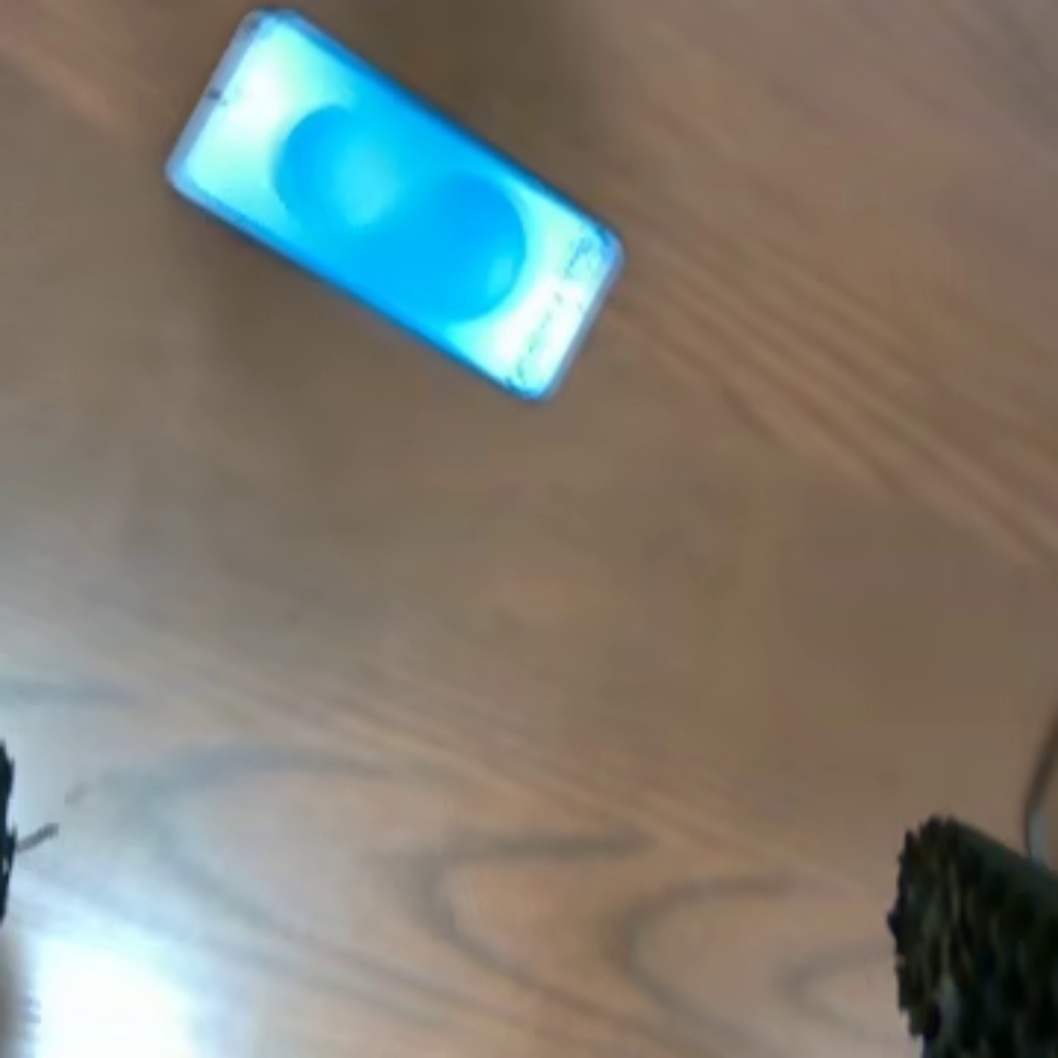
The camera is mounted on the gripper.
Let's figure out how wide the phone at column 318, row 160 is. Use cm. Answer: 7.6
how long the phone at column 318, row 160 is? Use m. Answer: 0.164
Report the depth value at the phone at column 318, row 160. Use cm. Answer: 34.0
